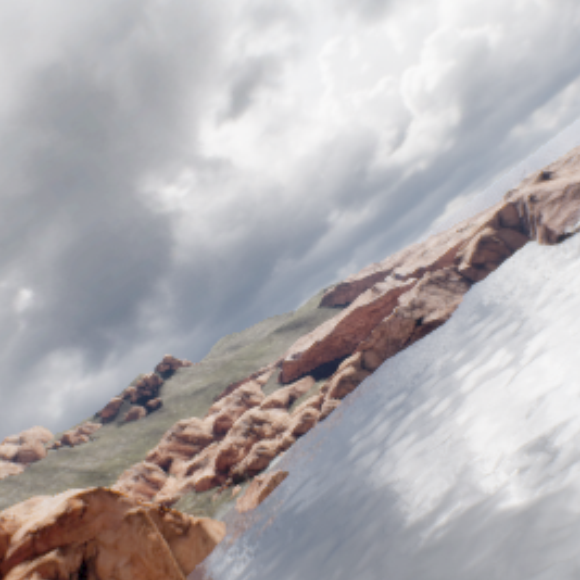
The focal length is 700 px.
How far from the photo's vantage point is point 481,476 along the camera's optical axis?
201ft

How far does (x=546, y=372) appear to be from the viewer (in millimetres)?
73535

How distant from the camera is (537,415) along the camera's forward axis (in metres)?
64.7

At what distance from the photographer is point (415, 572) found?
175ft

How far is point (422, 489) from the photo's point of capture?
223ft

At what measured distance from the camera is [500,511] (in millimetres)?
52939

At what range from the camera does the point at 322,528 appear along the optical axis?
78044 mm

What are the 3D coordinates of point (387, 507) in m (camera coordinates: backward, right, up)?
(-70.12, 9.67, -22.08)

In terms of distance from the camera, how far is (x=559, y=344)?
78805 millimetres

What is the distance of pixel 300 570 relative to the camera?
71058 mm
